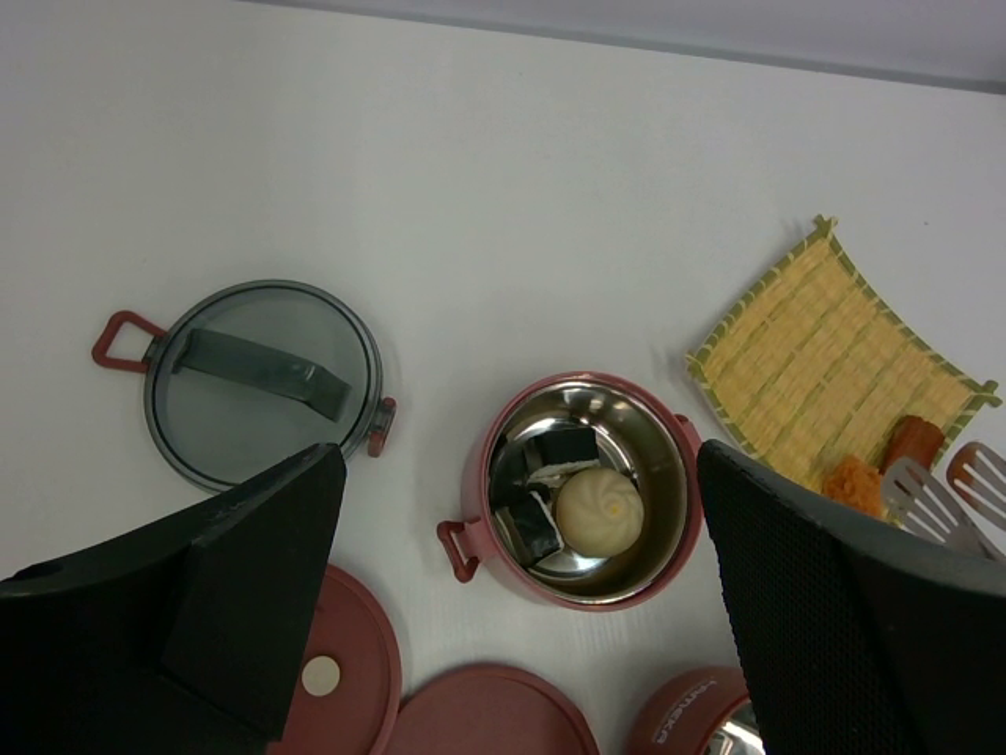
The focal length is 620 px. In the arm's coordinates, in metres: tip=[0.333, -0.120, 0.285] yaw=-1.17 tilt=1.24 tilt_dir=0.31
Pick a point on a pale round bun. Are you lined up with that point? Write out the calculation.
Pale round bun: at (599, 510)
Where the gripper would land if it went straight down: (412, 551)
Gap right in the image: about 0.114 m
Gap up in the image: about 0.025 m
Image right, in the arm's axes = (cos(yaw), sin(yaw)) = (cos(-1.17), sin(-1.17)) = (0.390, -0.921)
Image up, in the arm's axes = (-sin(yaw), cos(yaw)) = (0.921, 0.390)
Move = gap right * image right + gap up * image up = 0.114 * (0.390, -0.921) + 0.025 * (0.921, 0.390) = (0.067, -0.095) m
Goal = tip + move = (0.333, -0.120) + (0.067, -0.095) = (0.400, -0.215) m
Distance to move = sqrt(0.067^2 + (-0.095)^2) = 0.116 m
Lined up (within 0.02 m)? 0.116 >= 0.02, so no
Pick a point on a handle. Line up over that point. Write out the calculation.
Handle: at (131, 365)
Where the gripper would land if it went straight down: (412, 551)
Gap right in the image: about -0.184 m
Gap up in the image: about 0.107 m
Image right, in the arm's axes = (cos(yaw), sin(yaw)) = (cos(-1.17), sin(-1.17)) = (0.390, -0.921)
Image up, in the arm's axes = (-sin(yaw), cos(yaw)) = (0.921, 0.390)
Move = gap right * image right + gap up * image up = -0.184 * (0.390, -0.921) + 0.107 * (0.921, 0.390) = (0.027, 0.211) m
Goal = tip + move = (0.333, -0.120) + (0.027, 0.211) = (0.360, 0.091) m
Distance to move = sqrt(0.027^2 + 0.211^2) = 0.213 m
Lined up already (within 0.02 m)? 0.213 >= 0.02, so no
